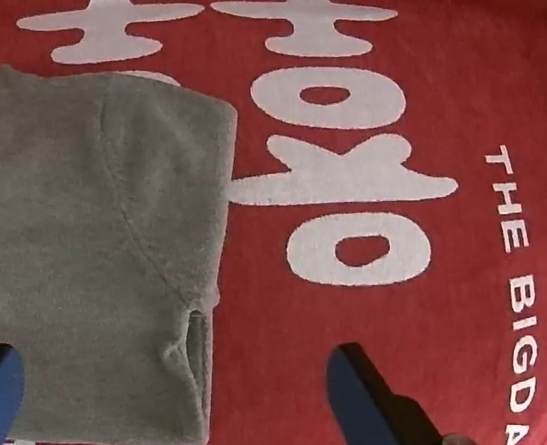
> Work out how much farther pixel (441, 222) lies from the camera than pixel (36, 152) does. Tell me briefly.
Depth difference is 0.089 metres.
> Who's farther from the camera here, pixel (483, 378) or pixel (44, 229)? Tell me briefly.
The more distant is pixel (483, 378).
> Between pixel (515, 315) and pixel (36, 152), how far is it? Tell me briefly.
0.442 metres or so.
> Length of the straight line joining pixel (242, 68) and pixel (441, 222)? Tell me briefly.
Around 0.226 metres.
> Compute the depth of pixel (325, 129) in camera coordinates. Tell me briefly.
Depth: 0.416 metres.
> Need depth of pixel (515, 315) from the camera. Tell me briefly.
It's 0.409 metres away.
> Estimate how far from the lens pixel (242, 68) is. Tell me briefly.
0.422 metres.
